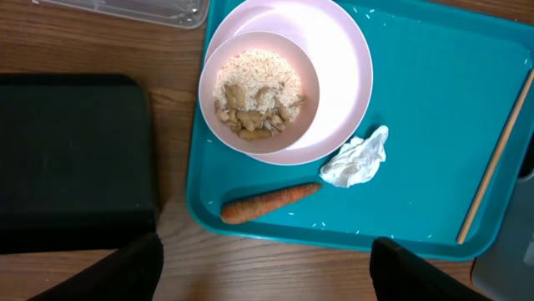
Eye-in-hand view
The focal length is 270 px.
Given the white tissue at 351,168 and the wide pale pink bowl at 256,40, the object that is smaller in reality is the white tissue.
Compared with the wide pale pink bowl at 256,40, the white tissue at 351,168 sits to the right in the photo.
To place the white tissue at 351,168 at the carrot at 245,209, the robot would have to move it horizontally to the left in the image.
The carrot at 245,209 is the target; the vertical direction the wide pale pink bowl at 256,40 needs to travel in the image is down.
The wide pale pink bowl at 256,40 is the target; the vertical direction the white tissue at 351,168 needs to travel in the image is up.
